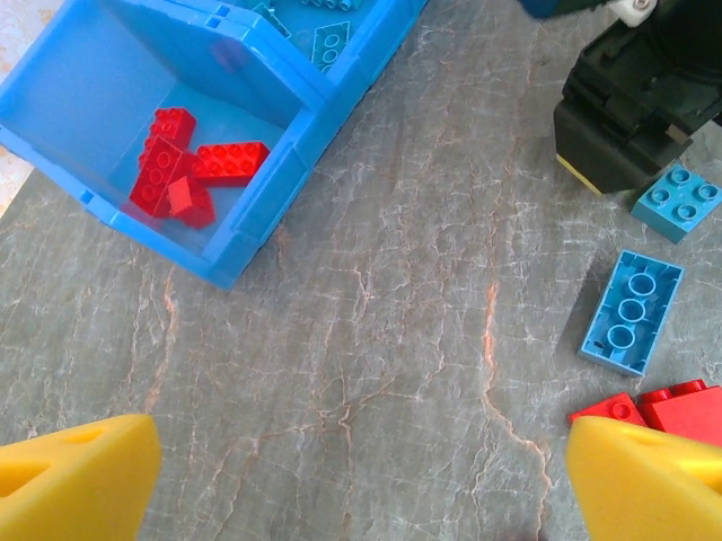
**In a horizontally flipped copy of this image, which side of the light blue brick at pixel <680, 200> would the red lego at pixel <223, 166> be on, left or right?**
right

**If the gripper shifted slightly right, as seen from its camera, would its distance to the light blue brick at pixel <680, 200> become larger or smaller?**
smaller

